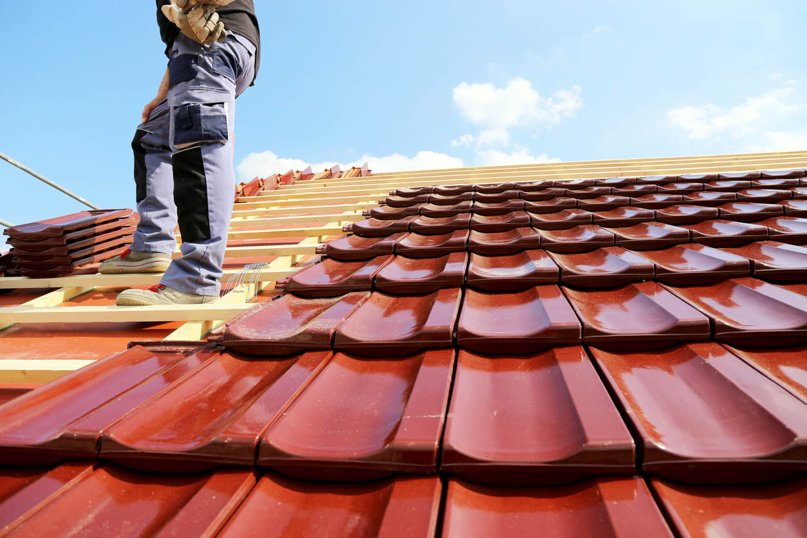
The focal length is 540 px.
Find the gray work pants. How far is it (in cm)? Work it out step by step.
Location: (192, 162)
Edges: (175, 288), (206, 48)
Span in pixels = √((206 − 175)² + (288 − 48)²) = 242 px
Real span ≈ 74.2 cm
Depth = focal length × real span / span in pixels = 540 × 74.2 / 242 = 165.6 cm
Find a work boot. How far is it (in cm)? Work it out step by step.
Location: (159, 296)
Edges: (114, 300), (218, 298)
Span in pixels = √((218 − 114)² + (300 − 298)²) = 104 px
Real span ≈ 30.3 cm
Depth = focal length × real span / span in pixels = 540 × 30.3 / 104 = 157.3 cm
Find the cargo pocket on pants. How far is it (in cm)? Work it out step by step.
Location: (200, 123)
Edges: (174, 128), (226, 120)
Span in pixels = √((226 − 174)² + (128 − 120)²) = 53 px
Real span ≈ 15.9 cm
Depth = focal length × real span / span in pixels = 540 × 15.9 / 53 = 162.0 cm
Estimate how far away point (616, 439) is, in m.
0.680
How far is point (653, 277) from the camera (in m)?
1.102
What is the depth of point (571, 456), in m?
0.674
